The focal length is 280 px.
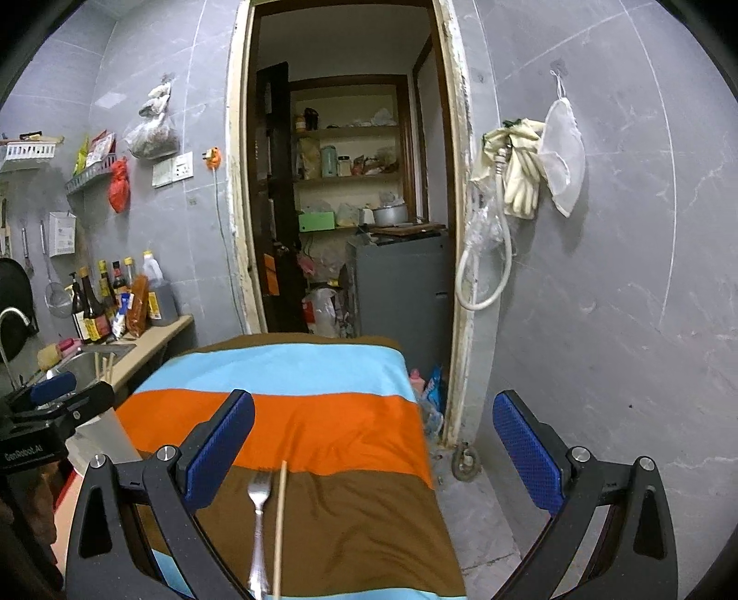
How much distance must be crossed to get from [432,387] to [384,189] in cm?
149.6

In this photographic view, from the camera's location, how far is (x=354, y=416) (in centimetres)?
39.0

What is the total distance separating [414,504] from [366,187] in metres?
2.10

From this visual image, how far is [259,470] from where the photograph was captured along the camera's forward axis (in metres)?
0.29

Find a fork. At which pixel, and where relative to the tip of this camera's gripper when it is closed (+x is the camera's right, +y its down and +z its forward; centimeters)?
[257,522], offset (-12.0, 18.3, 8.9)

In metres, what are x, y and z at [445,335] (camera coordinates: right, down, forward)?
(0.371, 0.118, 1.382)

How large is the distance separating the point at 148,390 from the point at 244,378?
221mm

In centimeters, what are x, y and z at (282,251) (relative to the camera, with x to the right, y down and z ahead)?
(-50.6, -34.5, 154.6)

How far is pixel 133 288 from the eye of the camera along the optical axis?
693mm

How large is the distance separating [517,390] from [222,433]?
0.91 m

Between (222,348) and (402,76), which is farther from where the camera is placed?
(402,76)

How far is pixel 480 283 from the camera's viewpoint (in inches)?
33.97

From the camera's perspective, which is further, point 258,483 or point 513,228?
point 513,228

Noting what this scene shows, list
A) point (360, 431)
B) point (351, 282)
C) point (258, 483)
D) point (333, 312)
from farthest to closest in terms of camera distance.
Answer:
1. point (333, 312)
2. point (351, 282)
3. point (360, 431)
4. point (258, 483)

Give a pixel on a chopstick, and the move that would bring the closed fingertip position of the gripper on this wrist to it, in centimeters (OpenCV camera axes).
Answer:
(279, 522), offset (-9.5, 18.0, 9.2)

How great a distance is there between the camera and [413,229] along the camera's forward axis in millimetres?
1253

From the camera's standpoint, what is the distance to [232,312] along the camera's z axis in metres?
0.87

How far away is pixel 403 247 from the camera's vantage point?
1.21m

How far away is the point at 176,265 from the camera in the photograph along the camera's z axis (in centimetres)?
78.4
